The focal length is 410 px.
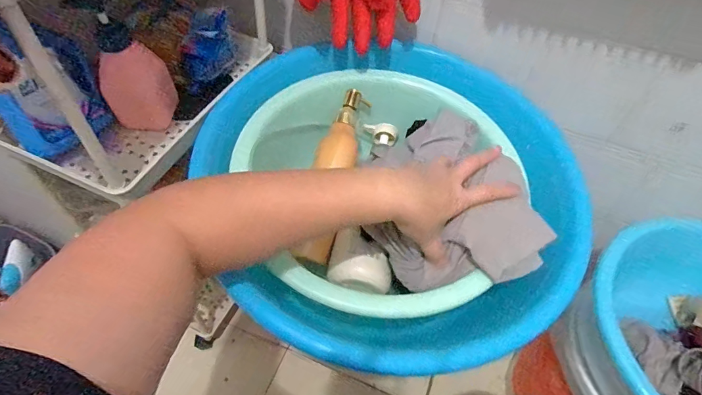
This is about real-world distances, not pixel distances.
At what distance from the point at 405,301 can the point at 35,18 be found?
41.1 centimetres

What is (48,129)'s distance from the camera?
44.6 centimetres

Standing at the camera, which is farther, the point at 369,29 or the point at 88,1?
the point at 369,29

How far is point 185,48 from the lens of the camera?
54.0 cm

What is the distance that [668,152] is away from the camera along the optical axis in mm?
627

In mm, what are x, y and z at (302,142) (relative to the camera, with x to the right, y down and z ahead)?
(-73, -81, 613)

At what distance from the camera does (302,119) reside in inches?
22.92

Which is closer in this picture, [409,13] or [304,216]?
[304,216]

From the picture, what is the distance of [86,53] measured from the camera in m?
0.431

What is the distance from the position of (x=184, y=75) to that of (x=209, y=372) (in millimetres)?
581

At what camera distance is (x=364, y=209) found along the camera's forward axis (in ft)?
1.197

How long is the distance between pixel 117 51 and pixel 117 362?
14.80 inches

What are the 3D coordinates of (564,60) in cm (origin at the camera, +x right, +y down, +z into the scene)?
(29.7, -19.2, 59.0)

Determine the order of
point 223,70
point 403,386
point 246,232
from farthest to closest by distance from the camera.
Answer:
point 403,386 → point 223,70 → point 246,232

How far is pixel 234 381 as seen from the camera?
0.814 m

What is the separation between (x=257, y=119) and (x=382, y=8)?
0.214 m

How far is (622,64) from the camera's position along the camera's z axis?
0.570 m

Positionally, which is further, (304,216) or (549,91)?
(549,91)

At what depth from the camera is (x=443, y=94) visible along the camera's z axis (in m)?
0.597

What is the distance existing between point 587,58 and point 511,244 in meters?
0.319

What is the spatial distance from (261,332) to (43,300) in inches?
27.10

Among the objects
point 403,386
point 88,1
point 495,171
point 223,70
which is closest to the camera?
point 88,1

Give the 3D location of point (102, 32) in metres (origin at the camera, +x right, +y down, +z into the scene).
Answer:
(-0.269, -0.178, 0.435)
